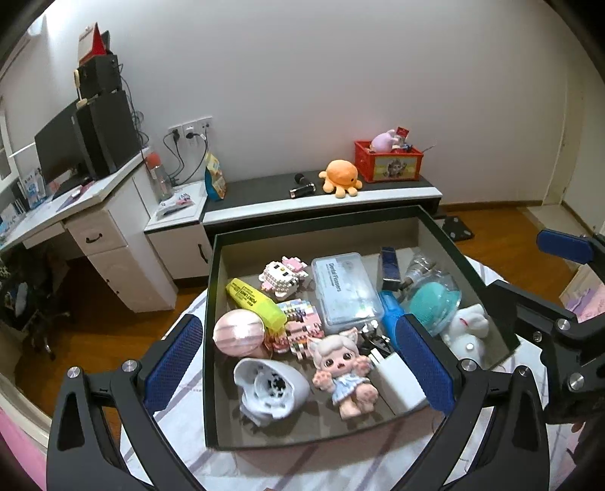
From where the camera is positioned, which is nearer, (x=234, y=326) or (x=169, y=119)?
(x=234, y=326)

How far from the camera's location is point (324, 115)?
105.3cm

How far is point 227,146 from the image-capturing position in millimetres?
1096

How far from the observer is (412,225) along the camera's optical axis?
0.302m

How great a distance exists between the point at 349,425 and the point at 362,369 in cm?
5.8

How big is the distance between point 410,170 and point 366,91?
486mm

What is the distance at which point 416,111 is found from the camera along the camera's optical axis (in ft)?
3.477

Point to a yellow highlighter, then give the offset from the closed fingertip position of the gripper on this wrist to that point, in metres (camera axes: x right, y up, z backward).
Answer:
(255, 302), offset (-0.040, -0.018, -0.091)

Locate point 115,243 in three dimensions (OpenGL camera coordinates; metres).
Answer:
(-0.753, 0.021, -0.751)

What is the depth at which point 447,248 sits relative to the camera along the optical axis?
245 millimetres

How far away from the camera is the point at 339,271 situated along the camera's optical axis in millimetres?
247

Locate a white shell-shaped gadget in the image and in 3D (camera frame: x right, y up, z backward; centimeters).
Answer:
(270, 389), at (-2.1, -11.4, -16.4)

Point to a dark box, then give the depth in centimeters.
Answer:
(212,302), 21.1 centimeters

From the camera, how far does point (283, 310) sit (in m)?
0.226

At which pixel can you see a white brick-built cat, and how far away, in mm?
[282,275], 255 mm

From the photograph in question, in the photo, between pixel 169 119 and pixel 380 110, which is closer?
pixel 169 119

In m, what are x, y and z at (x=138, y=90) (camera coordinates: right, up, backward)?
(-0.808, 0.807, -0.771)

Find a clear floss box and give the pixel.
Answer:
(344, 291)

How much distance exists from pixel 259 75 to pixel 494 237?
1.900 metres

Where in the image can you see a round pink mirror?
(238,333)

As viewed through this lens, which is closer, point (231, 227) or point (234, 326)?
point (234, 326)

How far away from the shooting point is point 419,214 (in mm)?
296

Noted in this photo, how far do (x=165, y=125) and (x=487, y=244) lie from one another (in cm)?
217.0
